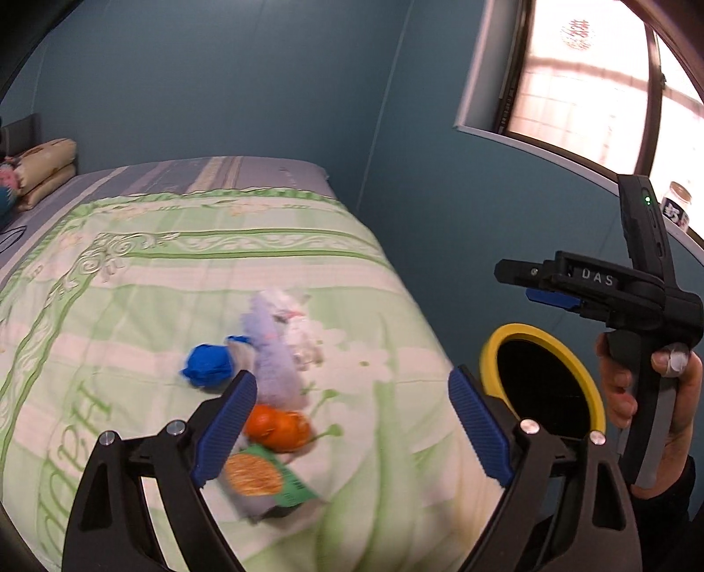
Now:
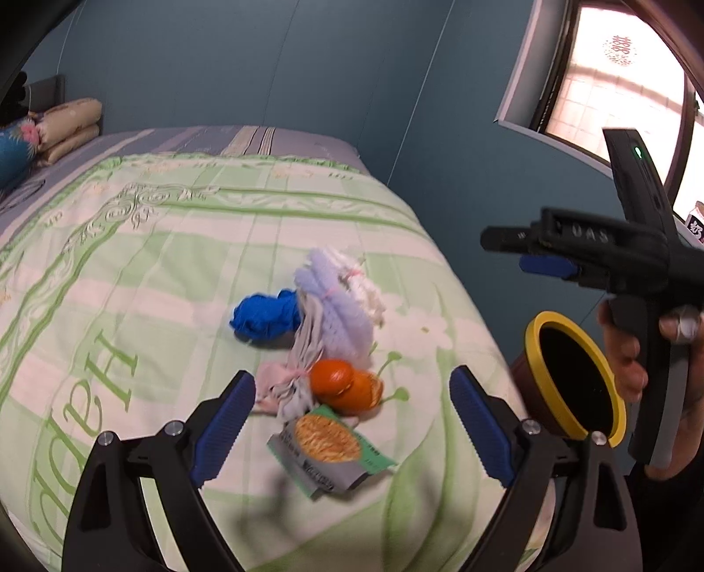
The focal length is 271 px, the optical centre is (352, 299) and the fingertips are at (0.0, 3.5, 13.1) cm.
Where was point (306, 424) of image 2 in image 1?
[234, 462]
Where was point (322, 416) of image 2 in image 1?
[251, 455]
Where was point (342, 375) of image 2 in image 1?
[266, 419]
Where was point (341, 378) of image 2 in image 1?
[265, 421]
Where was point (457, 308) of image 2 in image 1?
[402, 336]
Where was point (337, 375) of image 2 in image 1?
[262, 419]
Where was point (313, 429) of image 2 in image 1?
[239, 467]
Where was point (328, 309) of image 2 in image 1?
[262, 355]
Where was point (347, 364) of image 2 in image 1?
[271, 408]
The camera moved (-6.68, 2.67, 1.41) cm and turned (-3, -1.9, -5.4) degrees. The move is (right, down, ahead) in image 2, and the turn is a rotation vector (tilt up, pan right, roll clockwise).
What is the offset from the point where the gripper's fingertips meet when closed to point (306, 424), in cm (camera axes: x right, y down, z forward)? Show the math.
Match in image 1: (234, 462)
Lens distortion: too large to triangulate
Depth by eye ≈ 16.2 cm
Right of the camera ≈ -3.0 cm
Down from the camera ≈ 8.2 cm
From the fingertips = (right, down, depth) - fingertips = (-3.0, 8.2, 16.2) - (0.0, 3.5, 13.1) = (-3.0, 4.7, 3.1) cm
If I closed now, would that point be between the fingertips? no
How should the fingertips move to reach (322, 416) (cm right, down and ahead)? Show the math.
Match in image 1: (251, 455)
Lens distortion: too large to triangulate
Depth by eye ≈ 18.1 cm
Right of the camera ≈ -2.1 cm
Down from the camera ≈ 8.4 cm
From the fingertips = (right, down, depth) - fingertips = (-2.1, 8.4, 18.1) - (0.0, 3.5, 13.1) = (-2.1, 4.9, 5.0) cm
If I closed now, would that point be between the fingertips? no
